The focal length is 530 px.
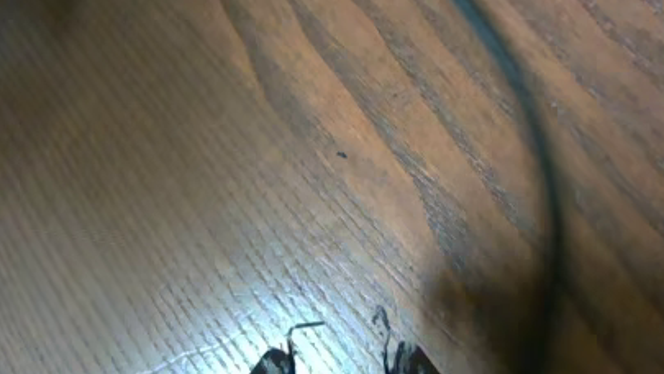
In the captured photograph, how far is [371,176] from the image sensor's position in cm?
14.5

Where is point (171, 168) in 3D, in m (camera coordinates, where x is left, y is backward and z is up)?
(0.049, -0.162, 0.006)

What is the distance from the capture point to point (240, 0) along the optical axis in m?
0.165

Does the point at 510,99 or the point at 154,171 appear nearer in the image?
the point at 510,99

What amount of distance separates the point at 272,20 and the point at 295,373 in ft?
0.335

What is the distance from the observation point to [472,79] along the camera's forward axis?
0.142 meters

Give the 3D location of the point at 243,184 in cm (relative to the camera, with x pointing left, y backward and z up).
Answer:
(2.6, -15.5, 0.1)

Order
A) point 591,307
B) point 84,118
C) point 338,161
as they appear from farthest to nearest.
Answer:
point 84,118 → point 338,161 → point 591,307

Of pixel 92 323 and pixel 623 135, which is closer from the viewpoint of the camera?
pixel 623 135

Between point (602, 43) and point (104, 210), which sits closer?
point (602, 43)

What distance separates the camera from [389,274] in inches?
5.49

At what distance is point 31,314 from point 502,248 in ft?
0.478

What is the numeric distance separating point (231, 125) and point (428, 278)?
2.85 inches

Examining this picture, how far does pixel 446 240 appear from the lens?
0.137m

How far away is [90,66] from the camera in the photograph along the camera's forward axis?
6.97 inches

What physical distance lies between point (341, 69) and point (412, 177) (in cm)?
3.8

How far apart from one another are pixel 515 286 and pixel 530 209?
2.0cm

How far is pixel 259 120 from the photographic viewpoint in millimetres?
157

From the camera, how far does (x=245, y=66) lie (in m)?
0.161

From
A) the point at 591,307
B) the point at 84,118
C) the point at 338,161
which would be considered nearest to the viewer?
the point at 591,307

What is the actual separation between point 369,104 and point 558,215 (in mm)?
57

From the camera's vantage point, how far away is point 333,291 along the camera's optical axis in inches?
5.62

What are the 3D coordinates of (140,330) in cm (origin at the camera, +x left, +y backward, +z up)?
(5.7, -15.7, -4.3)
